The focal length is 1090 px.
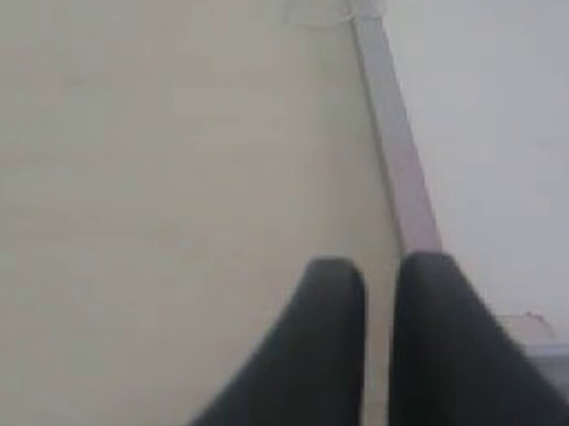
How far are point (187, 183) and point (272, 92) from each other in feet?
0.255

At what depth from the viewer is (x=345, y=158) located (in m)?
0.459

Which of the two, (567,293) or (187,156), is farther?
(187,156)

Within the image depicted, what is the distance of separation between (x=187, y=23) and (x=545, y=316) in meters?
0.258

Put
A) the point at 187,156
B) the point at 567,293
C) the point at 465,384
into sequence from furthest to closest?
the point at 187,156 → the point at 567,293 → the point at 465,384

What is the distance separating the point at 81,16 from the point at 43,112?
8.7 centimetres

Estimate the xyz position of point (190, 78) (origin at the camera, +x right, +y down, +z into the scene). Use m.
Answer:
(-0.044, -0.063, 0.511)

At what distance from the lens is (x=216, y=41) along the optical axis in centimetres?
53.9

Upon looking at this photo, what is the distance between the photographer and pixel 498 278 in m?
0.397

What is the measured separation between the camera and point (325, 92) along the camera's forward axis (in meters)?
0.502

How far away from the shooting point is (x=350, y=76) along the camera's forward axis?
512mm

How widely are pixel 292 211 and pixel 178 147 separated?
2.59 inches

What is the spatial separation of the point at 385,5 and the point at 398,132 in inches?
4.84

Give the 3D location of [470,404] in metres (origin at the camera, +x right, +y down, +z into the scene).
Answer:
(0.014, 0.015, 0.085)

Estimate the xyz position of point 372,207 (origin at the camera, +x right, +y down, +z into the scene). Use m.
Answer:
(0.035, -0.002, 0.433)

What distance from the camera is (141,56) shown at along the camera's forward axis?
20.76 inches

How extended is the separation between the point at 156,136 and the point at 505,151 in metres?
0.149

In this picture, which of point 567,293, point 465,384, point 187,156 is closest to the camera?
point 465,384

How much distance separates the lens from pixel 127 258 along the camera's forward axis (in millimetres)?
412

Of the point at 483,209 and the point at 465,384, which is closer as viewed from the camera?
the point at 465,384

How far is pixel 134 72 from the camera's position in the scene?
0.516 m

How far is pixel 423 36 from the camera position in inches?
21.25
